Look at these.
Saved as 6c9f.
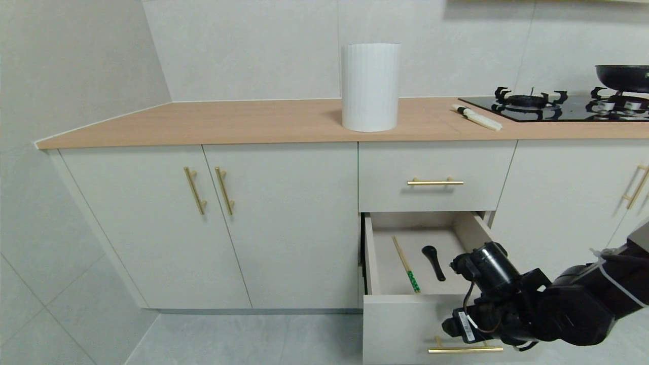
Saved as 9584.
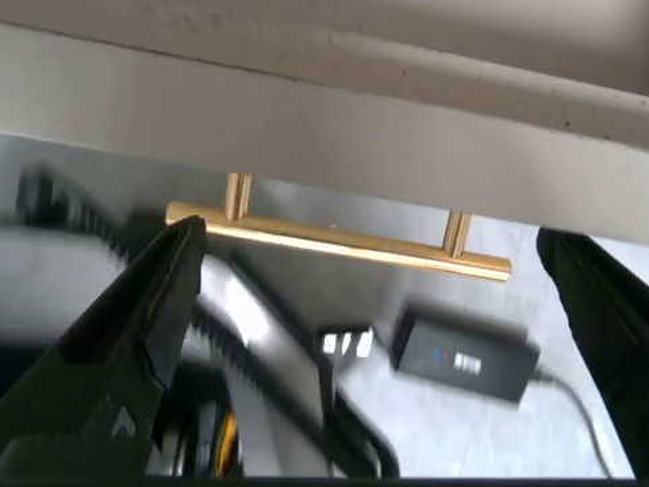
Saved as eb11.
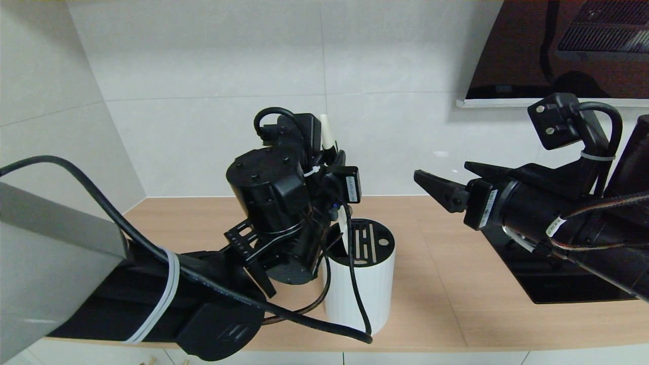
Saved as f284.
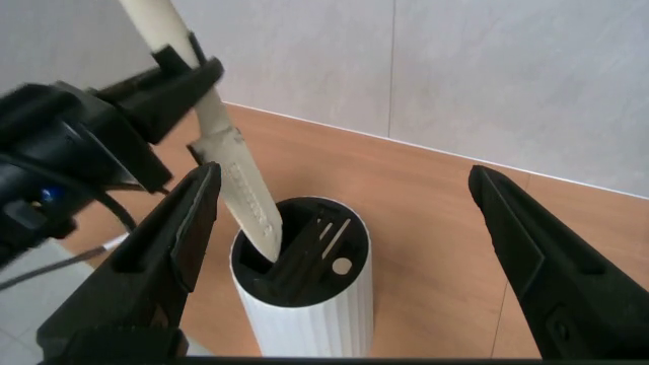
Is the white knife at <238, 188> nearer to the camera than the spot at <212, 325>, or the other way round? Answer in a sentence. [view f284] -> The nearer one is the white knife at <238, 188>.
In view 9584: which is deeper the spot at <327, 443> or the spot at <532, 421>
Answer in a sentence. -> The spot at <532, 421> is farther.
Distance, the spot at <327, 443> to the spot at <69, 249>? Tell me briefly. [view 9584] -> roughly 312 millimetres
